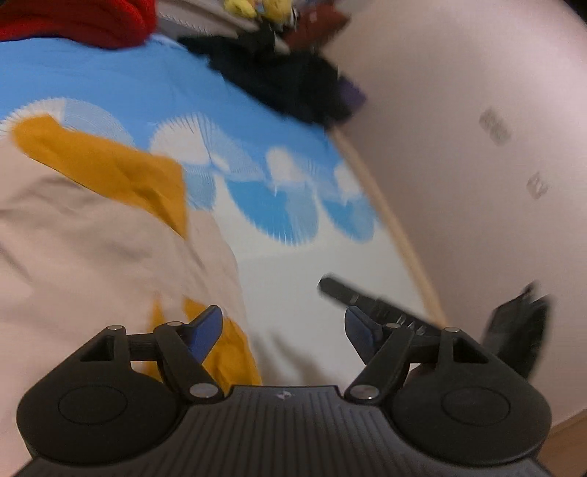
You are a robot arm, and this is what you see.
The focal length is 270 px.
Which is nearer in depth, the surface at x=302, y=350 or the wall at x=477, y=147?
the surface at x=302, y=350

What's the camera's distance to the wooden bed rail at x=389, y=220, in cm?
roughly 91.4 centimetres

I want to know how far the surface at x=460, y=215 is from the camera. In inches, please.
roughly 41.2 inches

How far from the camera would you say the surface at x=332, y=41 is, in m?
roughly 1.164 metres

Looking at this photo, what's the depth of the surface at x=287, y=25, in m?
roughly 1.114 metres

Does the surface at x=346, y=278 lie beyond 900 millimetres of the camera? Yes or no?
no

